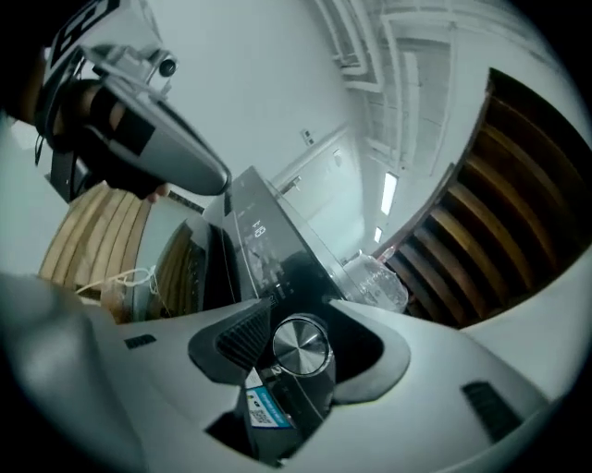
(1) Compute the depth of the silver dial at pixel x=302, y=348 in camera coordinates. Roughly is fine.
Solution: Roughly 0.11 m
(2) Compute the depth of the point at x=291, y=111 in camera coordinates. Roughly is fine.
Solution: Roughly 1.12 m
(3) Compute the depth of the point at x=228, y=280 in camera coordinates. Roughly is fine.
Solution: Roughly 0.20 m
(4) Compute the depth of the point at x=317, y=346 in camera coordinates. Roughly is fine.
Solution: Roughly 0.11 m
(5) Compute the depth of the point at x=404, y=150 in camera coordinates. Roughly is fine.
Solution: Roughly 1.31 m
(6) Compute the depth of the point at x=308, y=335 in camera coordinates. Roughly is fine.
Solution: Roughly 0.12 m
